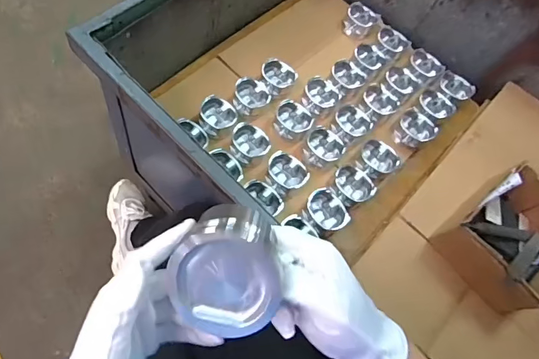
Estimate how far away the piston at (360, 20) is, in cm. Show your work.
Edges: (349, 5), (380, 26)
True size ≈ 9.1 cm
Size in the image = √((380 - 349)² + (26 - 5)²) = 37 px
Focal length ≈ 400 px
Depth = focal length × true size / size in the image = 400 × 9.1 / 37 = 98.4 cm
